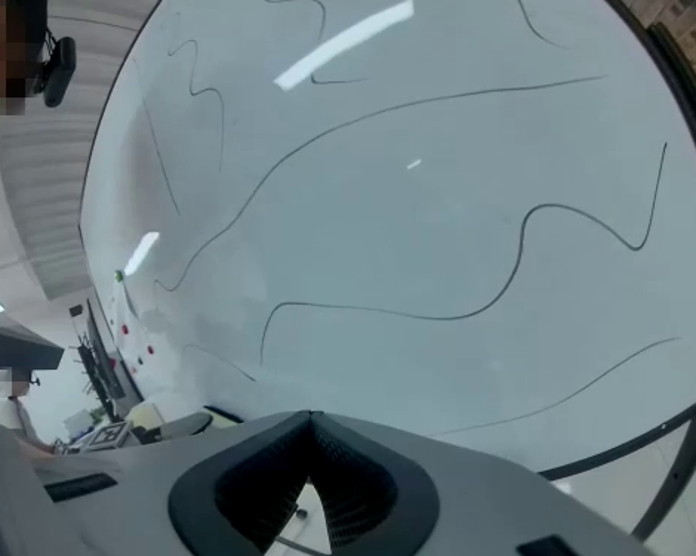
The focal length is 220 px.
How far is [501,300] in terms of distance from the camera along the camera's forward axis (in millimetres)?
147

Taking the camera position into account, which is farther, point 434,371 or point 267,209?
point 267,209

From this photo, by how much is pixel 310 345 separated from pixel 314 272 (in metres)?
0.074

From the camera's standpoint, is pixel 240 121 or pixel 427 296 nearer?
pixel 427 296

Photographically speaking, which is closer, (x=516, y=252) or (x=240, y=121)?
(x=516, y=252)

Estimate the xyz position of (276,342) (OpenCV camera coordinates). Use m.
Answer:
(-0.077, 0.070, 0.226)

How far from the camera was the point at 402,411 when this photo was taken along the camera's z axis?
0.620 ft

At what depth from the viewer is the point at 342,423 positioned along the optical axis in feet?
0.293

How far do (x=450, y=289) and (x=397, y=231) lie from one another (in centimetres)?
5.7

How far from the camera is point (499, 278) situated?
0.145 metres

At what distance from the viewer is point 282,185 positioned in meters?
0.187

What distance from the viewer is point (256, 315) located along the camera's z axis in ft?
0.750

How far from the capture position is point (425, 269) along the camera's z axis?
16.2 centimetres

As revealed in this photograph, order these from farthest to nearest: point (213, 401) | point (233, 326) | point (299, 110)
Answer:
point (213, 401), point (233, 326), point (299, 110)

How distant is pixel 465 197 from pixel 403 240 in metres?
0.052

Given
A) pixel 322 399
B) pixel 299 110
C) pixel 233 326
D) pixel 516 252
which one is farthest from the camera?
pixel 233 326

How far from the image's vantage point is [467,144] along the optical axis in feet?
0.446

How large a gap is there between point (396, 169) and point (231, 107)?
18.7cm

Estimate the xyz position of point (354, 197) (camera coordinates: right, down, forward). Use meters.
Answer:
(0.006, -0.062, 0.169)

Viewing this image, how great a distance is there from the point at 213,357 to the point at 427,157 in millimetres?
349

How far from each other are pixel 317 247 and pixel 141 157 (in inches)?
14.73

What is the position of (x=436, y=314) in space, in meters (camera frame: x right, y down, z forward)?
(0.067, 0.026, 0.165)

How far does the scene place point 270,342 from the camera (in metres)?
0.229
